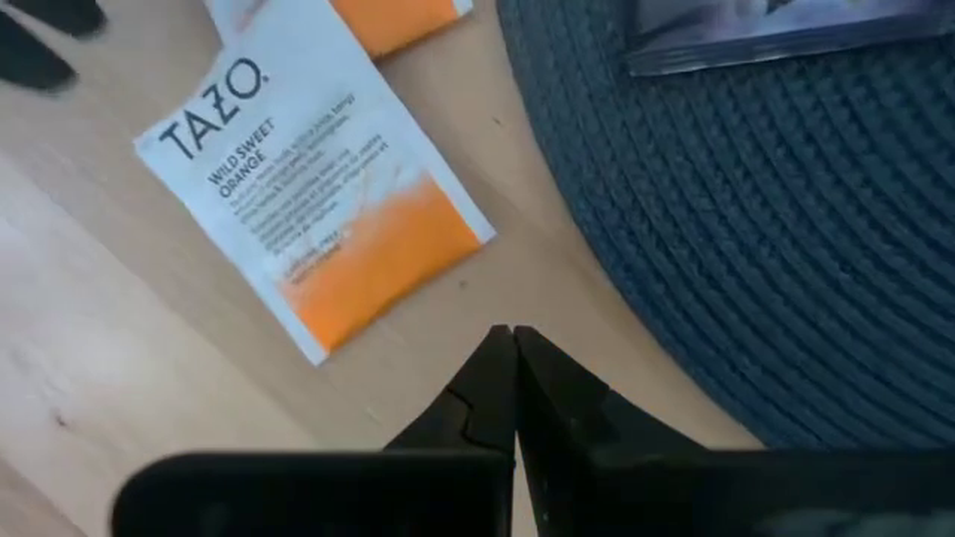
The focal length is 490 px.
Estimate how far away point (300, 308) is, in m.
0.14
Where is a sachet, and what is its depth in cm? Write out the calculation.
Pixel: (312, 209)
Edge pixels: (218, 55), (396, 300)
Apparent size = √((396 − 218)² + (300 − 55)²) = 303 px
Physical size ≈ 8.4 cm
Depth = focal length × physical size / apparent size = 490 × 8.4 / 303 = 13.6 cm
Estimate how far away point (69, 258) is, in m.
0.15
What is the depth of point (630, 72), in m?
0.11
